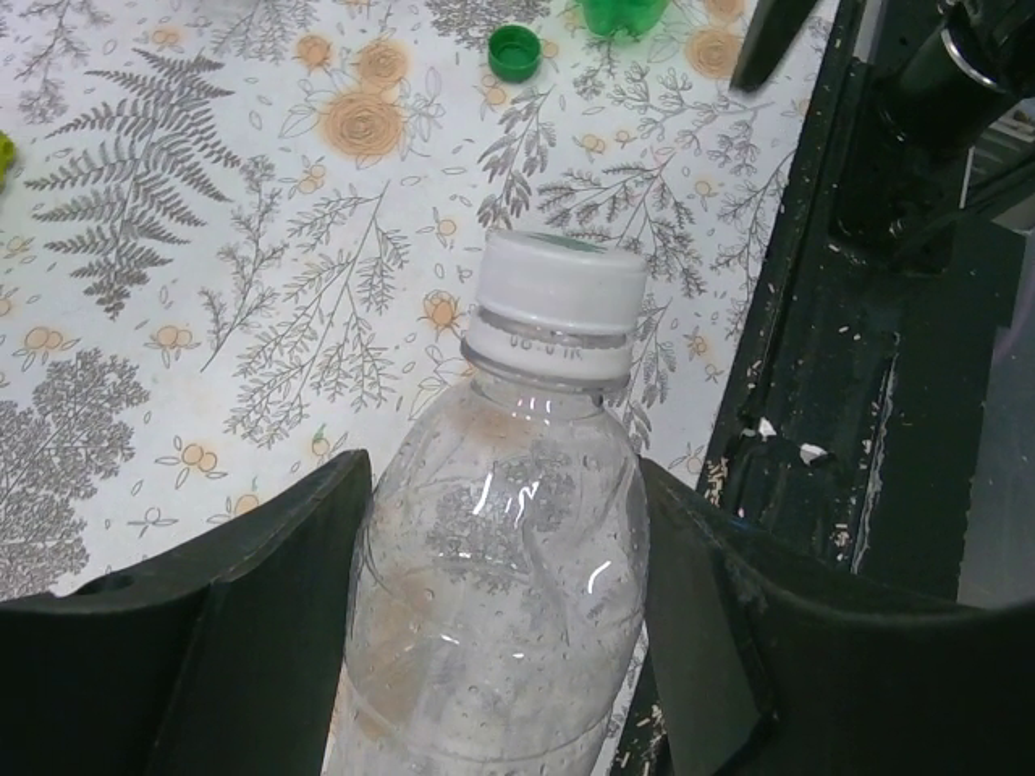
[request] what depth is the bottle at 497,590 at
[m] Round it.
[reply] 0.11 meters.
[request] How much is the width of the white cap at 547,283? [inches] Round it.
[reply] 1 inch.
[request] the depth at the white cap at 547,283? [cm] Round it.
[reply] 10 centimeters.
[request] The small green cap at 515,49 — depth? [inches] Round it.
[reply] 14 inches.
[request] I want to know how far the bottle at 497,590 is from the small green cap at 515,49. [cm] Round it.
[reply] 35 centimeters.
